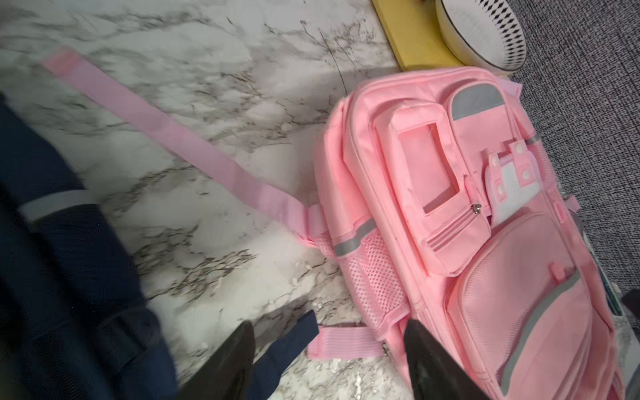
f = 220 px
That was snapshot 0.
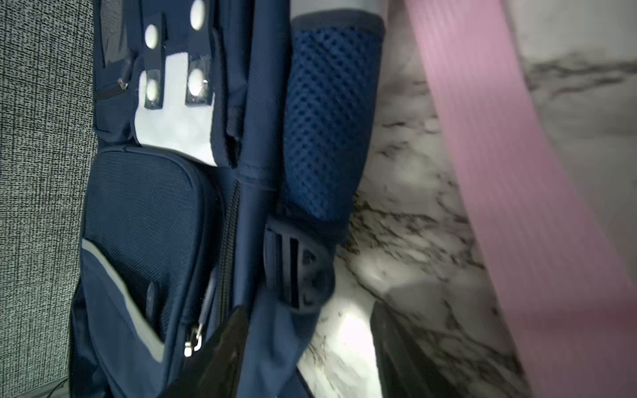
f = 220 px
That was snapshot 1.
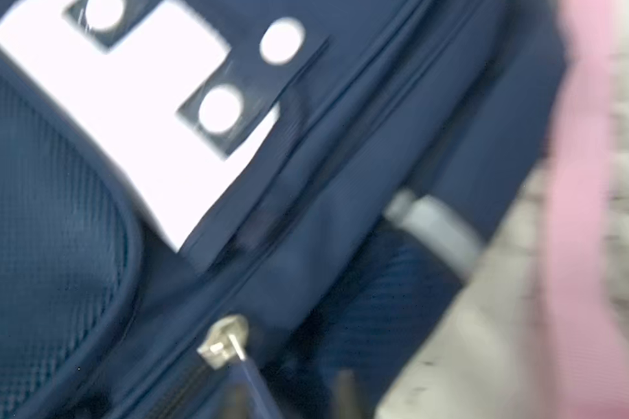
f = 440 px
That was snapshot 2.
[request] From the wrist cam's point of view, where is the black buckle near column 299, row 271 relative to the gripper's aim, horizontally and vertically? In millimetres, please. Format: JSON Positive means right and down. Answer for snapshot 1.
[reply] {"right_mm": -5, "down_mm": -27}
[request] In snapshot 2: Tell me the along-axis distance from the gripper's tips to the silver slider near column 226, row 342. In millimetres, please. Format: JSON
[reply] {"value_mm": 32}
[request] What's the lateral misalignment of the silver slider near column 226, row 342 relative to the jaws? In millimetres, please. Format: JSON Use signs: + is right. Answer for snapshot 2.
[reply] {"right_mm": -22}
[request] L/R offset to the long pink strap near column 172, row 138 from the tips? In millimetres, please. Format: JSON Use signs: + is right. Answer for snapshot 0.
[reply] {"right_mm": -133}
